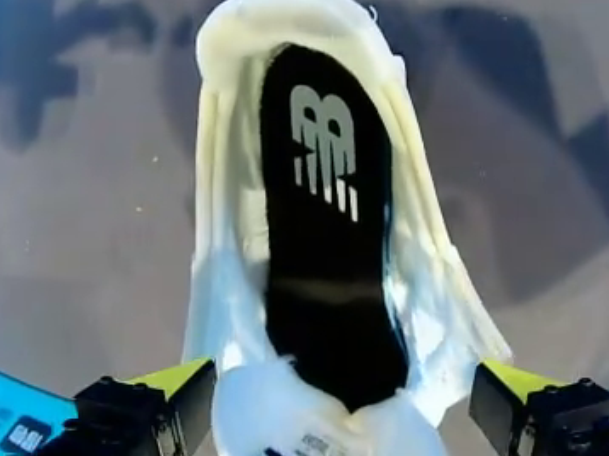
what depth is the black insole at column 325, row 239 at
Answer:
16.2 cm
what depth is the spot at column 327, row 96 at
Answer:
14.1 cm
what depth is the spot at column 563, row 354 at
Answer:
21.3 cm
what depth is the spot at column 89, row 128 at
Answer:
20.0 cm
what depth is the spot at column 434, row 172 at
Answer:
18.6 cm
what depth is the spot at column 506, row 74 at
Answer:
16.5 cm
